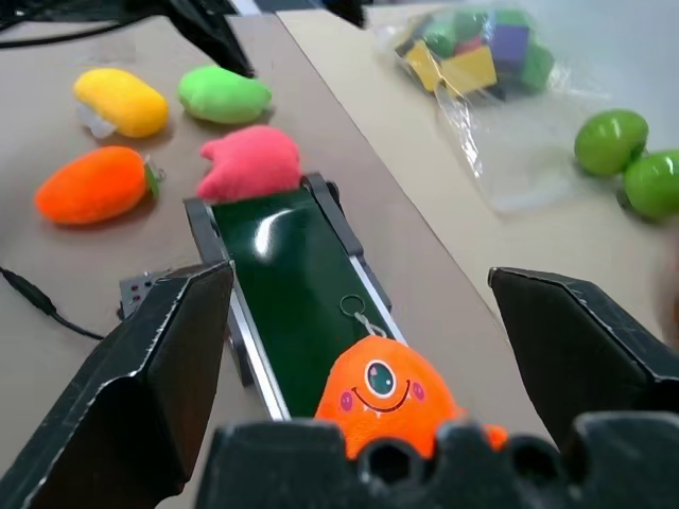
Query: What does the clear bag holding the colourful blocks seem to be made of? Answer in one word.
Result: Plastic
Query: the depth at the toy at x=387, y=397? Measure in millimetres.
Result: about 206 mm
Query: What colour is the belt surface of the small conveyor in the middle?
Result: Dark green
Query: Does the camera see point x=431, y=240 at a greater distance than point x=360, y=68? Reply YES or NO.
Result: NO
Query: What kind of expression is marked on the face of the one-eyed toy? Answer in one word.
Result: Smile
